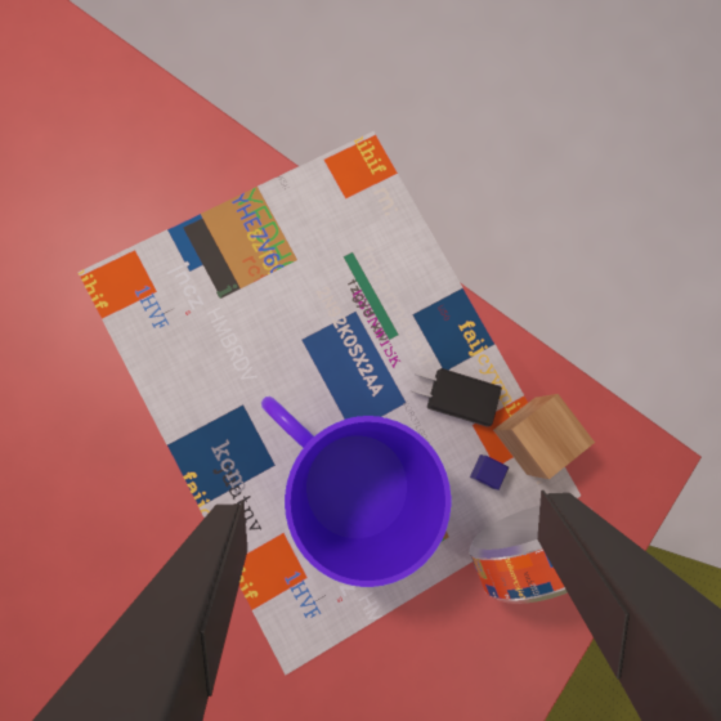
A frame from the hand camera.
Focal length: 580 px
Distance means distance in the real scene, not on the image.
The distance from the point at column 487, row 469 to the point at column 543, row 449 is 4.2 cm.
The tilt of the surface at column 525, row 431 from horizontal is 1 deg.
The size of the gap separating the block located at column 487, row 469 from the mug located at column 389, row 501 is 4.2 cm.
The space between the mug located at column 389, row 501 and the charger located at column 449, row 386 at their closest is 3.5 cm.
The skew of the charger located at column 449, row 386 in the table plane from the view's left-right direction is 16 deg.
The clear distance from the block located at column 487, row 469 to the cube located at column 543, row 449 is 1.1 cm.
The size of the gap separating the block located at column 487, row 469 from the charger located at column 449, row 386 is 2.1 cm.
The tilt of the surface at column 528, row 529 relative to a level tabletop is 90 deg.
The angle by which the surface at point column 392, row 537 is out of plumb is 6 deg.
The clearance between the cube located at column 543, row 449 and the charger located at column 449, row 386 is 0.6 cm.
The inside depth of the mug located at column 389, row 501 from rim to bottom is 8.7 cm.
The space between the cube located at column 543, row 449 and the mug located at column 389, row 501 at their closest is 6.6 cm.
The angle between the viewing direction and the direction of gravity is 9 deg.
